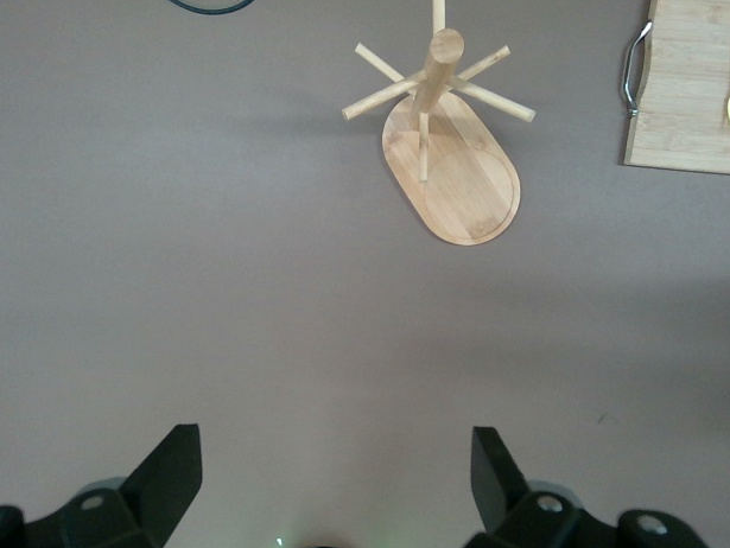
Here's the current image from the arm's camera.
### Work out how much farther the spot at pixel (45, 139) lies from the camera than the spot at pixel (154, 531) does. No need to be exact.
20in

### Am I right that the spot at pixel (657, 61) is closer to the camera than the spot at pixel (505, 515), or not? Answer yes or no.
No

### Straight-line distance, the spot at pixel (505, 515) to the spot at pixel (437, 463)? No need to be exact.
24in

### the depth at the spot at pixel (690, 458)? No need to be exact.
26in

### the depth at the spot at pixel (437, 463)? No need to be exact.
27in

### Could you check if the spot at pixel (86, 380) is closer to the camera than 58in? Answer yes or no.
Yes

